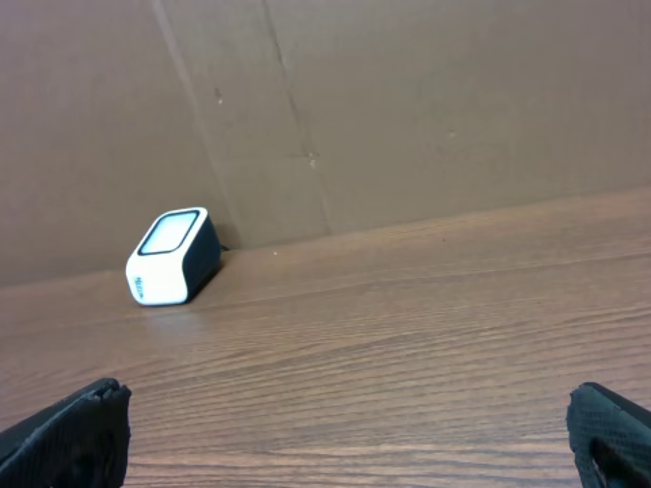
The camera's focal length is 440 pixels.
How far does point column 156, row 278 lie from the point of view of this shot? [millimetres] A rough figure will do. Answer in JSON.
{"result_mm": 576}
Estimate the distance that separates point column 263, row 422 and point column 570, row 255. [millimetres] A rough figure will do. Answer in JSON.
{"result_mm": 348}
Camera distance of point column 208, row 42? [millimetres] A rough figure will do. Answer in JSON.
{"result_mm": 578}
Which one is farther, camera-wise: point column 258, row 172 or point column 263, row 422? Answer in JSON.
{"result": "point column 258, row 172"}
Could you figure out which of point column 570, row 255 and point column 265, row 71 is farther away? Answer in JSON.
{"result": "point column 265, row 71"}
